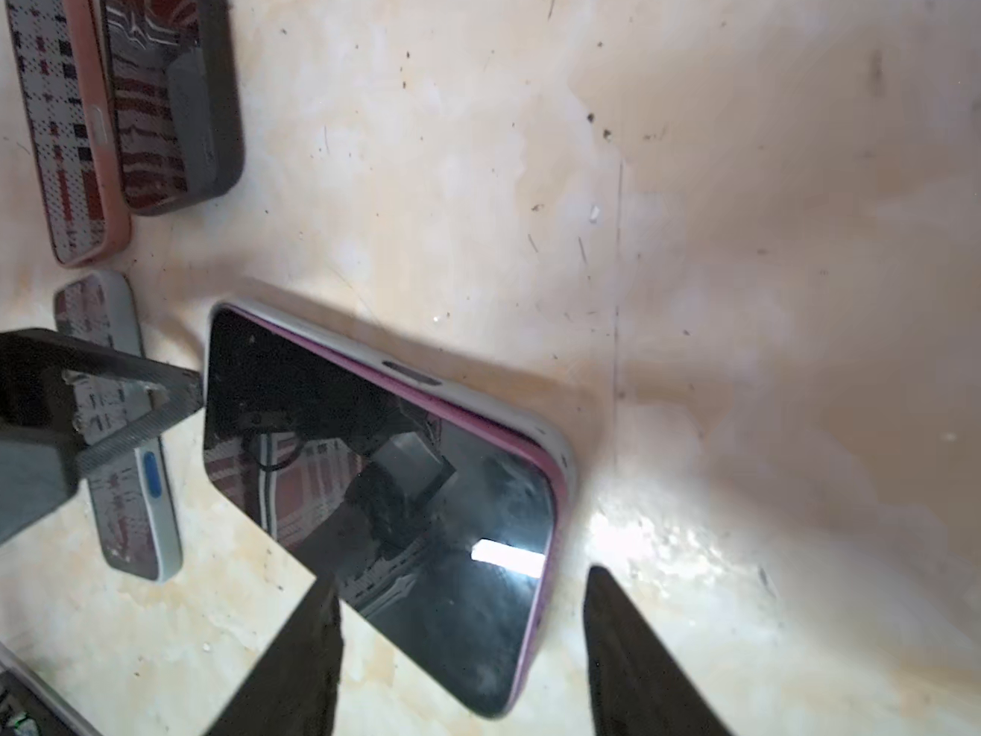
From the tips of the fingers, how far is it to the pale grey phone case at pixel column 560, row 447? 1.9 in
